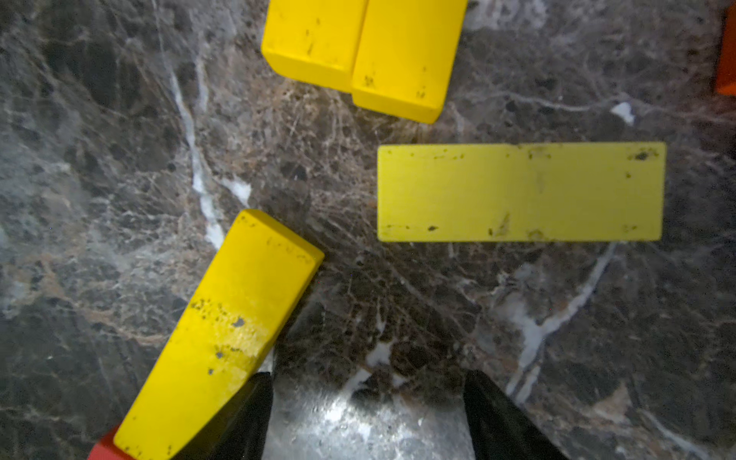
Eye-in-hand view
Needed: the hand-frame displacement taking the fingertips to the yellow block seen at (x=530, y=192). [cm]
5.2 cm right; 6.3 cm up; 1.6 cm forward.

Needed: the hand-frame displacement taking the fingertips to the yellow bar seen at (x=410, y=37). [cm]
1.3 cm right; 10.3 cm up; 3.3 cm forward.

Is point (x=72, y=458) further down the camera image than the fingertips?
Yes.

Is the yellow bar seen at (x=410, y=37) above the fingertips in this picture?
Yes.

